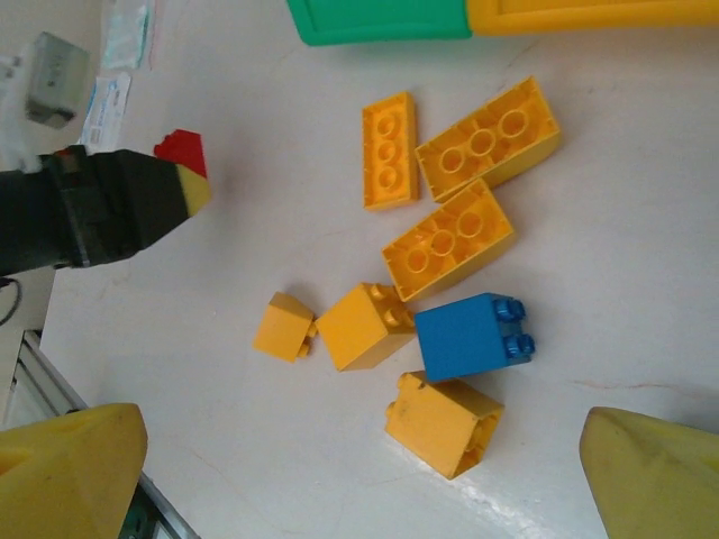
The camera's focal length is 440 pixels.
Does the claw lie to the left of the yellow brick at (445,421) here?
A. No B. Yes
B
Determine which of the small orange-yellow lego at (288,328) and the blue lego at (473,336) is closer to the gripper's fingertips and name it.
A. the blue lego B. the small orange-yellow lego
A
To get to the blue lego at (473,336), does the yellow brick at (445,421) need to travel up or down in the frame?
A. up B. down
A
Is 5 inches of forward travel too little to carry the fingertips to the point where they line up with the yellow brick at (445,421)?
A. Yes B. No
B
